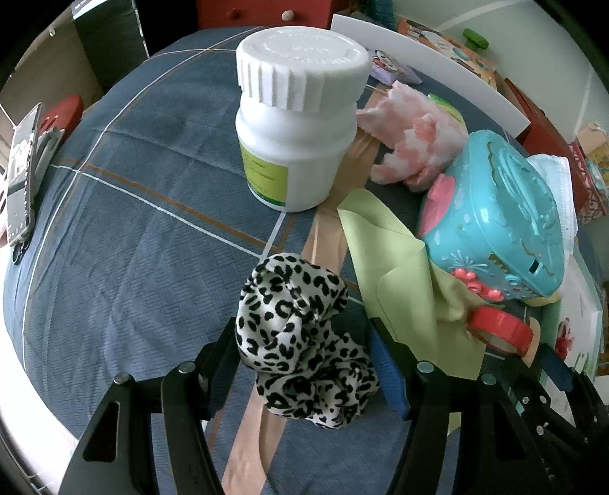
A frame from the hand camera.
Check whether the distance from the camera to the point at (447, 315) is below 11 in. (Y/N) Y
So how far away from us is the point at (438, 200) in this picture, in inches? 5
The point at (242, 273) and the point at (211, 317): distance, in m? 0.03
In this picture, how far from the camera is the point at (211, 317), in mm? 122
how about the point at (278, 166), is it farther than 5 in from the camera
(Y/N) N
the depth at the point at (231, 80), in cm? 17
